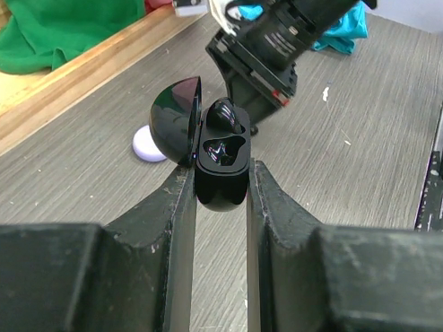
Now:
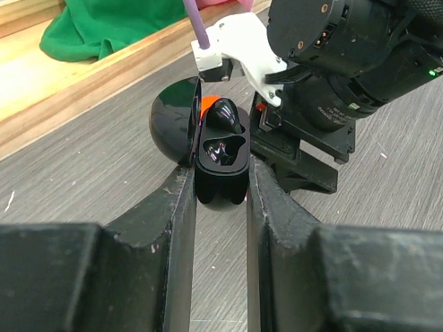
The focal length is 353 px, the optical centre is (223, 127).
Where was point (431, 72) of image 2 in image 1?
moved
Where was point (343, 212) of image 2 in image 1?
[312, 203]
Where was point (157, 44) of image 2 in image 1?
[112, 49]
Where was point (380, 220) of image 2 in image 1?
[348, 207]
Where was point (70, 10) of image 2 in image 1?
[16, 19]
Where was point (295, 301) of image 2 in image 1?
on the gripper
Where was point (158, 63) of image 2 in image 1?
[115, 68]
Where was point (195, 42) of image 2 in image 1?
moved
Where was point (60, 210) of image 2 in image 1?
hidden
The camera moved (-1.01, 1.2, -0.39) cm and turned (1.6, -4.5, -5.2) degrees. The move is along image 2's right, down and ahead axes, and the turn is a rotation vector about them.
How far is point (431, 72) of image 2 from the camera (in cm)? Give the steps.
Same point in image 1: it moved, so can't triangulate
Depth: about 20.9 cm
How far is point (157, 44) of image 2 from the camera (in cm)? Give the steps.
Same point in image 1: (112, 49)
Lens distortion: small
With the camera's turn undone = (112, 49) rotated by (-1.6, 4.5, 5.2) degrees = (149, 53)
Shift in y = 53 - 44 = 9 px, too small to triangulate
Depth: about 48.3 cm
